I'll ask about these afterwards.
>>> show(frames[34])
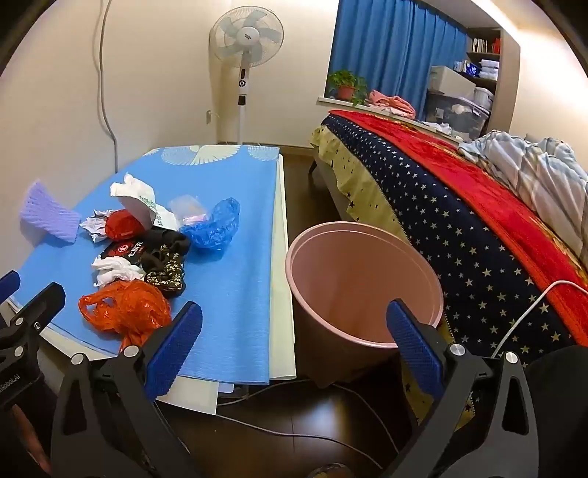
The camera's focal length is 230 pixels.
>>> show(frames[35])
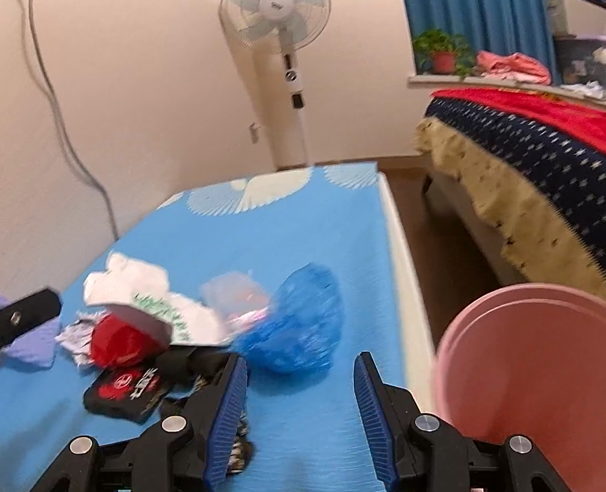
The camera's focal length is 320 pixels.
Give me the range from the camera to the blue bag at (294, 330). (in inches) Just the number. 8.6
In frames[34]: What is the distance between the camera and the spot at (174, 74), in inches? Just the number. 25.4
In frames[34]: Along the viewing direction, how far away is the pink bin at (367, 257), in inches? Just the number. 16.8
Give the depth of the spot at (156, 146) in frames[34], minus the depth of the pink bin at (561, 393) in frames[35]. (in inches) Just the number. 17.2
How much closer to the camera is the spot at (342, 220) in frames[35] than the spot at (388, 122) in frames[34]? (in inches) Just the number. 17.9
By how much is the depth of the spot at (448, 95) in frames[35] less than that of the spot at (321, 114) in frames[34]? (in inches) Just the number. 26.6
